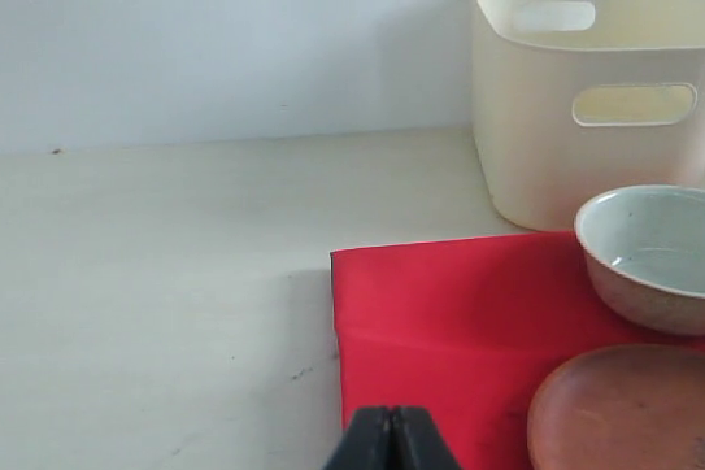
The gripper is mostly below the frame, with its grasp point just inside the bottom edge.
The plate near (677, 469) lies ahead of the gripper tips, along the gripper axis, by 148 mm.
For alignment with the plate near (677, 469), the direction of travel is right.
